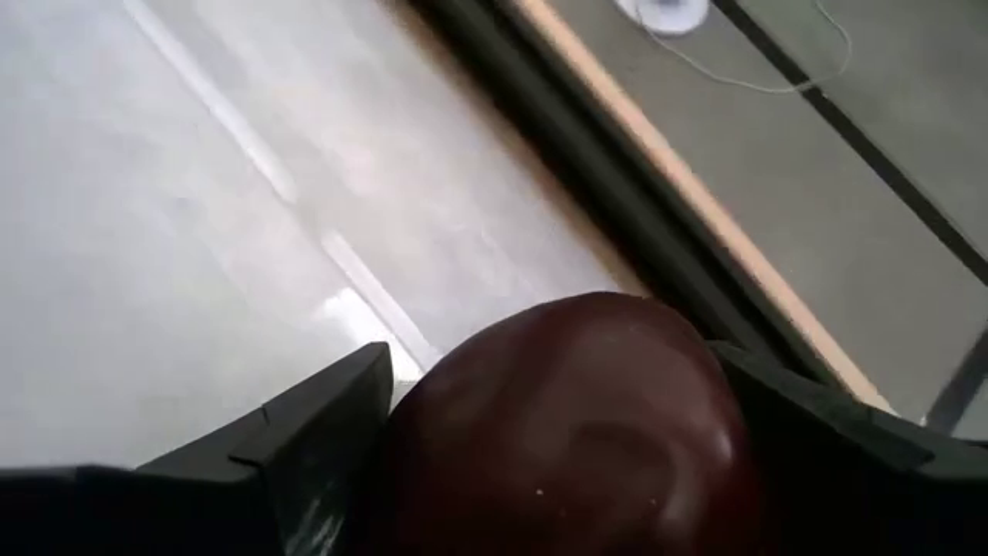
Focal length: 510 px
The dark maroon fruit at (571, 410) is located 3.5 cm from the end effector's fingertips.
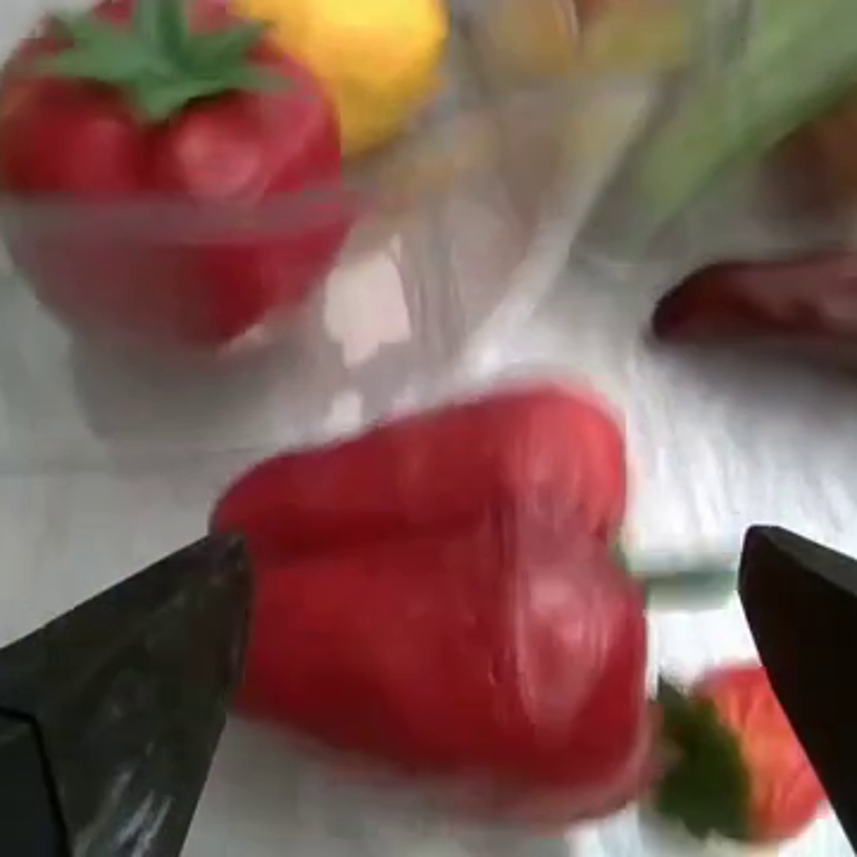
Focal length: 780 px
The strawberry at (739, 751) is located 6.8 cm from the end effector's fingertips.
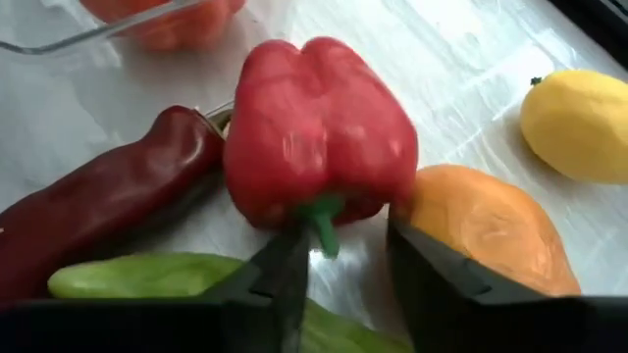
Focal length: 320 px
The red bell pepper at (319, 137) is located 3.4 cm from the end effector's fingertips.
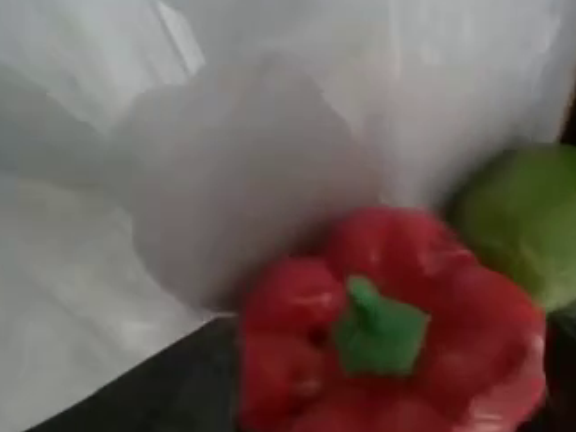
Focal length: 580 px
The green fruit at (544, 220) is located 7.4 cm from the end effector's fingertips.
